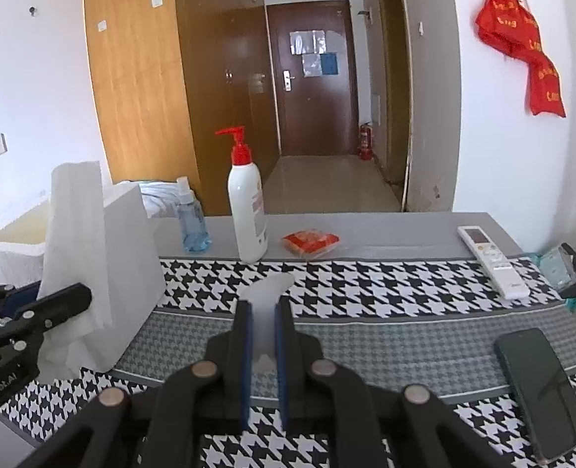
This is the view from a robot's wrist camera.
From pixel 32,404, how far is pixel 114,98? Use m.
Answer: 1.60
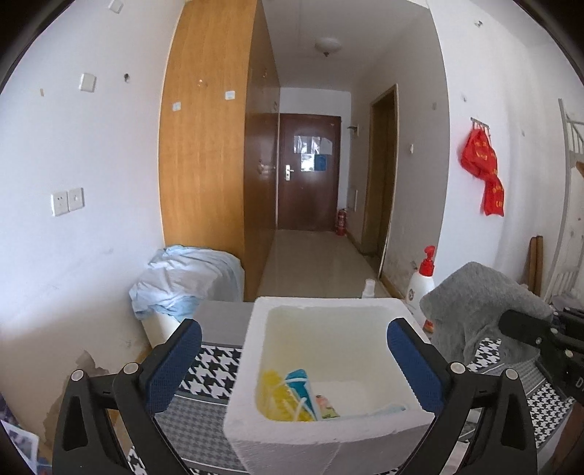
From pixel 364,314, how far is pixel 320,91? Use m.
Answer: 4.04
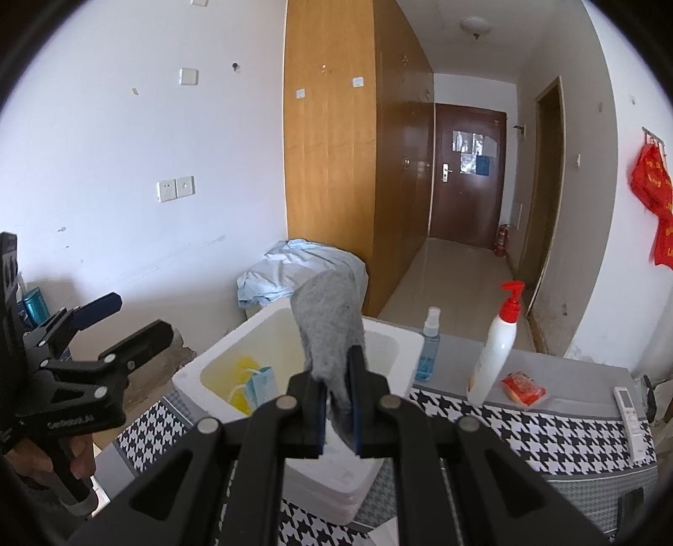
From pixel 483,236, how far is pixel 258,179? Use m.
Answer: 3.22
